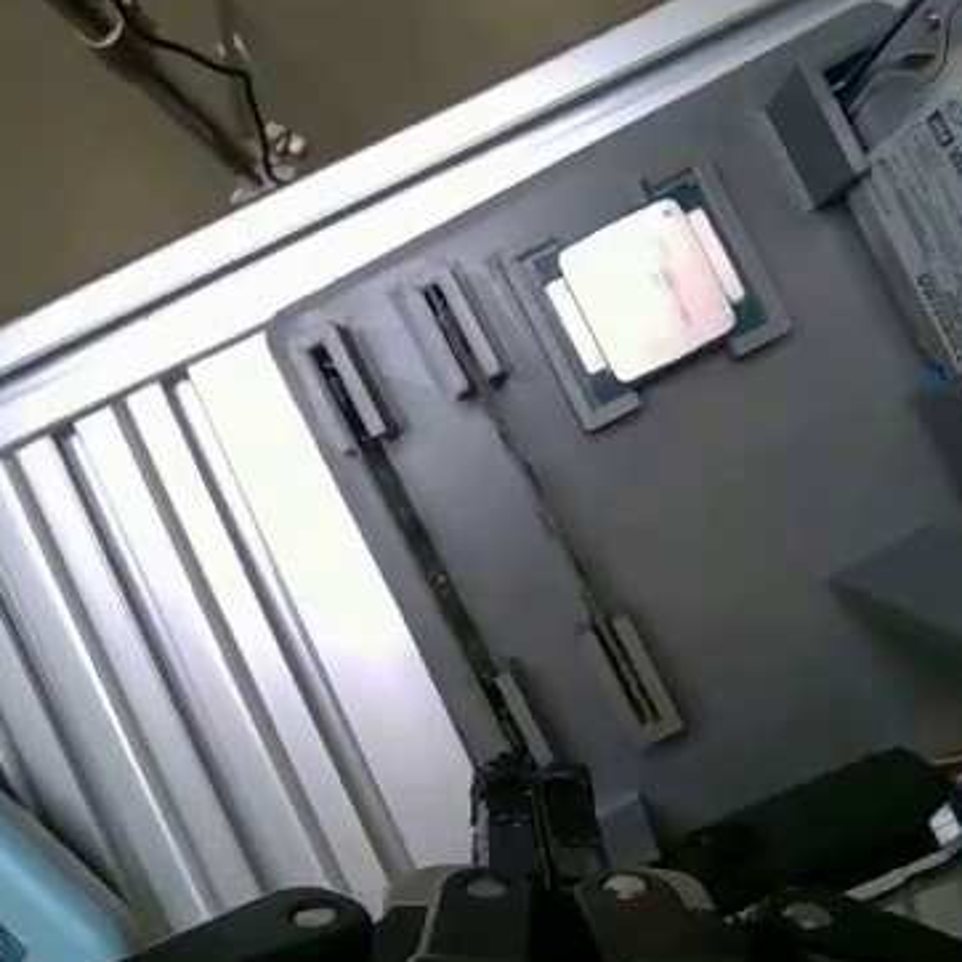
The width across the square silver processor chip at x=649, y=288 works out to 50 mm.
